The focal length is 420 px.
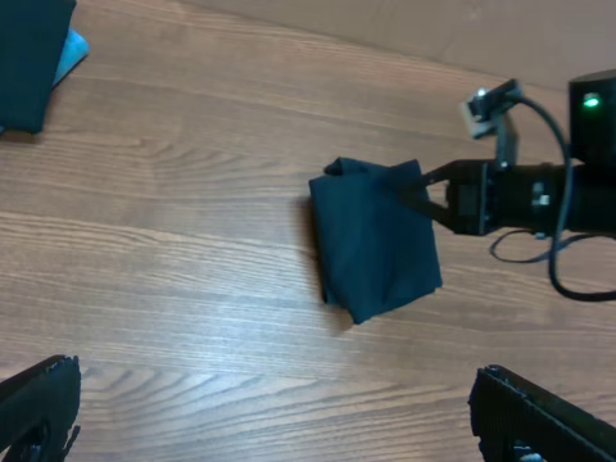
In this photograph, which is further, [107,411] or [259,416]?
[259,416]

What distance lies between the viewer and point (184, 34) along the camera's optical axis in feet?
1.990

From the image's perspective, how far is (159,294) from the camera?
1.538 ft

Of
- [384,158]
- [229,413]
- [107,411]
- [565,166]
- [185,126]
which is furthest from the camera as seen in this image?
[384,158]

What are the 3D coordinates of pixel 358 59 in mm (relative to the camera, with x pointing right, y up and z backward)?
(82, 282, -694)

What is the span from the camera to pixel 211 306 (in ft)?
1.582

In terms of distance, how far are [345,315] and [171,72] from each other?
0.411 metres

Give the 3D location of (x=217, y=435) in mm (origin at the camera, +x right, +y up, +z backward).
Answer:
(-97, -219, -437)

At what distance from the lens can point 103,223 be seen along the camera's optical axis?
47.6cm

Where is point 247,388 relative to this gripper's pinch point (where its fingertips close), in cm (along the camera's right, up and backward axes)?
(-6.1, -14.3, -36.9)

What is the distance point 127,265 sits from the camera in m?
0.468

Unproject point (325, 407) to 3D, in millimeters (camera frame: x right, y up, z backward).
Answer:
(19, -204, -483)

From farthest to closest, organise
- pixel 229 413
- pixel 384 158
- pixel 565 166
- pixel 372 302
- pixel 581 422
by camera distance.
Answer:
pixel 384 158 > pixel 372 302 > pixel 229 413 > pixel 565 166 > pixel 581 422

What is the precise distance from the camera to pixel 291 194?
0.567 m

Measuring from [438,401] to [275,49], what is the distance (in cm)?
55.2

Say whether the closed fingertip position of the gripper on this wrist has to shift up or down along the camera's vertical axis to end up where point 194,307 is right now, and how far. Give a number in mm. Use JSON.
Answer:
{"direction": "down", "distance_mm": 55}

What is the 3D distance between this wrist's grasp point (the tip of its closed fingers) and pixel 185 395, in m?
0.395

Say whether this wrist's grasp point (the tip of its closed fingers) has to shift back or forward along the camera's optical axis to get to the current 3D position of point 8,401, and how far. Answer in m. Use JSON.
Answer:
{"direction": "back", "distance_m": 0.027}

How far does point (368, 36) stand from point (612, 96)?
47.0cm

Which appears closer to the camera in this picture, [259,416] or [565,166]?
[565,166]

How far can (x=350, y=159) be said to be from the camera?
22.73 inches

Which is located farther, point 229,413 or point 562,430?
point 229,413

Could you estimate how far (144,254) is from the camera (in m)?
0.478

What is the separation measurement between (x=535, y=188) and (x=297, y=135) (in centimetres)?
33.6

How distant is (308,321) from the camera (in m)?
0.513

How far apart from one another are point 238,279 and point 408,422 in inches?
10.56

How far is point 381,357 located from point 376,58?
48.2cm
